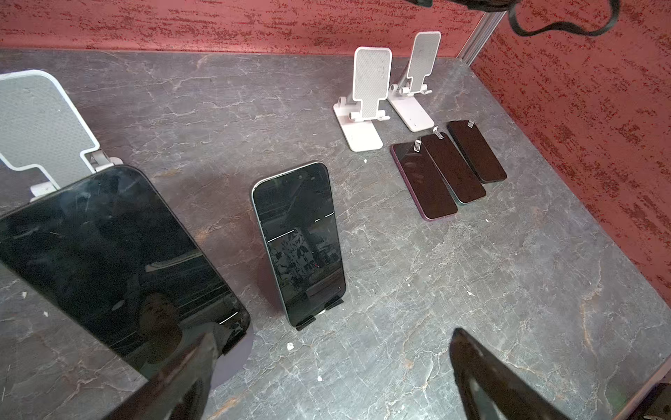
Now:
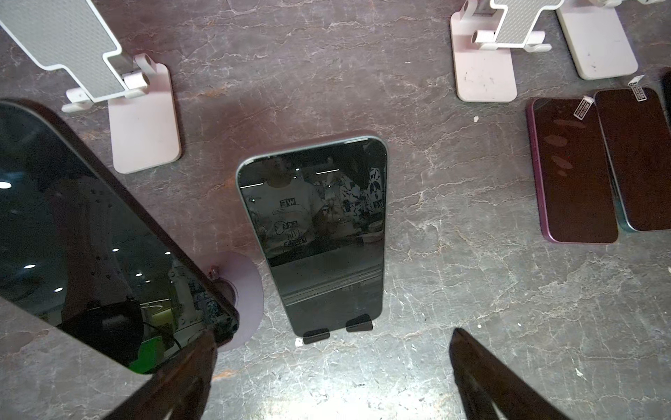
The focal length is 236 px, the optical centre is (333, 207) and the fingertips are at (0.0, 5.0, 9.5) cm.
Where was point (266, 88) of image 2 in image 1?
[215, 163]
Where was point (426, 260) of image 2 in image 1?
[363, 253]
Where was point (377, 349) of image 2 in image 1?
[350, 327]
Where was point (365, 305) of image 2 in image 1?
[335, 288]
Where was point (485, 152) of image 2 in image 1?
[377, 178]
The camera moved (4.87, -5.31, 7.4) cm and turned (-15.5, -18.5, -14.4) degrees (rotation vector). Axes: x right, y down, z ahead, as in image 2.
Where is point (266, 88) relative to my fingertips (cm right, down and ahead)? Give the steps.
Match in image 1: (215, 163)
Lens distortion: small
Corrected for the turn = (215, 163) rotated by (15.5, 18.5, 14.4) degrees = (314, 80)
Shift in x = 314 − 266 = 48 px
Pixels from centre = 314 − 333 = -19 px
Depth = (focal length × move right − pixels from centre × move ahead) ÷ shift = (236 × 4.87 − (-19) × 7.4) ÷ 48 = (1149.32 − (-140.6)) ÷ 48 = 1289.92 ÷ 48 = 26.9 cm
Right of the camera ≈ -7.6 cm
Down from the camera ≈ -12.8 cm
Offset = (right, down, depth) − fingertips = (-7.6, -12.8, 26.9) − (0.0, 5.0, 9.5) = (-7.6, -17.8, 17.4) cm
Between the fingers? no
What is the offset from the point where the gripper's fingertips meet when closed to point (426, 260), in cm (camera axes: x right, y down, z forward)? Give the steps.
Match in image 1: (363, 253)
Lens distortion: small
Corrected for the turn = (363, 253) rotated by (15.5, 18.5, 14.4) degrees = (439, 206)
Shift in y = 206 − 260 = -54 px
Pixels from centre = 206 − 207 = -1 px
Depth = (focal length × move down − pixels from centre × move ahead) ÷ shift = (236 × (-5.31) − (-1) × 7.4) ÷ (-54) = (-1253.16 − (-7.4)) ÷ (-54) = -1245.76 ÷ (-54) = 23.1 cm
Right of the camera ≈ 9.1 cm
Down from the camera ≈ 4.8 cm
Offset = (right, down, depth) − fingertips = (9.1, 4.8, 23.1) − (0.0, 5.0, 9.5) = (9.1, -0.2, 13.6) cm
Between the fingers? no
